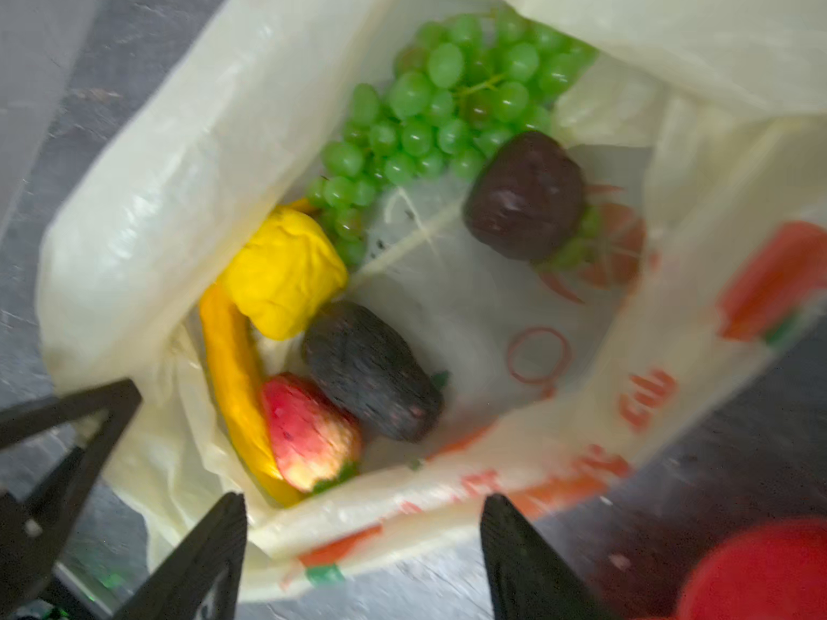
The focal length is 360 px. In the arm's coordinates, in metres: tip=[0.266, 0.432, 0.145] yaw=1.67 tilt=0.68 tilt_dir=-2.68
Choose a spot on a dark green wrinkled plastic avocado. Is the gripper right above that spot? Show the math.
Dark green wrinkled plastic avocado: pixel (363, 367)
Where the gripper would land: (413, 438)
Offset right in the picture ≈ -0.024 m
Offset up in the picture ≈ 0.035 m
Picture right, in the arm's axes = (cos(yaw), sin(yaw)) = (cos(1.67), sin(1.67)) = (-0.099, 0.995)
Picture up, in the arm's axes = (-sin(yaw), cos(yaw)) = (-0.995, -0.099)
Move = offset right × picture right + offset up × picture up = -0.024 × (-0.099, 0.995) + 0.035 × (-0.995, -0.099) = (-0.032, -0.027) m
New position = tip + move = (0.266, 0.432) + (-0.032, -0.027) = (0.234, 0.405) m
Length of the move = √((-0.032)² + (-0.027)²) = 0.042 m
Lined up (within 0.02 m)? 0.042 ≥ 0.02, so no
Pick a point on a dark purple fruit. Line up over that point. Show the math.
Dark purple fruit: pixel (525, 204)
Where the gripper would land: (413, 438)
Offset right in the picture ≈ 0.058 m
Offset up in the picture ≈ 0.106 m
Picture right, in the arm's axes = (cos(yaw), sin(yaw)) = (cos(1.67), sin(1.67)) = (-0.099, 0.995)
Picture up, in the arm's axes = (-sin(yaw), cos(yaw)) = (-0.995, -0.099)
Move = offset right × picture right + offset up × picture up = 0.058 × (-0.099, 0.995) + 0.106 × (-0.995, -0.099) = (-0.111, 0.047) m
New position = tip + move = (0.266, 0.432) + (-0.111, 0.047) = (0.155, 0.479) m
Length of the move = √((-0.111)² + 0.047²) = 0.121 m
Lined up before moving (within 0.02 m)? 0.121 ≥ 0.02, so no
